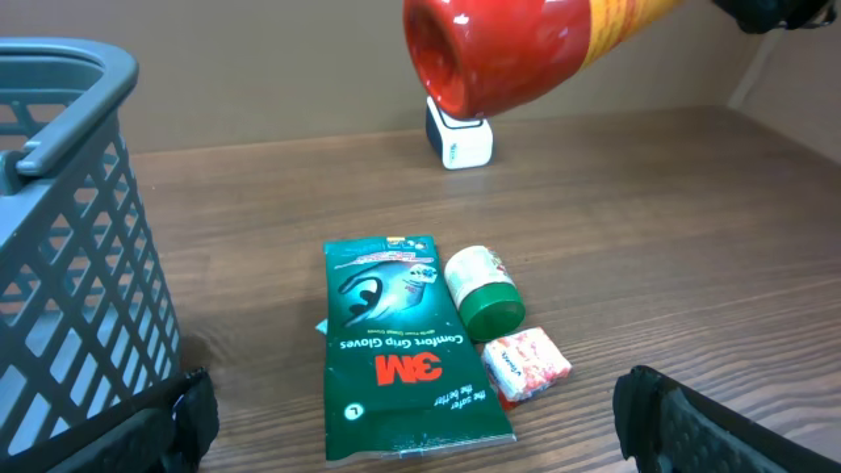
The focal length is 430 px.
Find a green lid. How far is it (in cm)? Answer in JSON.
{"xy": [492, 310], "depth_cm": 42.1}
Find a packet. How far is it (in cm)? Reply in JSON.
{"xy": [410, 400], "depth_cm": 34.0}
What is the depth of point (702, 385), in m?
0.429
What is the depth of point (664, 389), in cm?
8.1
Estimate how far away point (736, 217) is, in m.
0.653
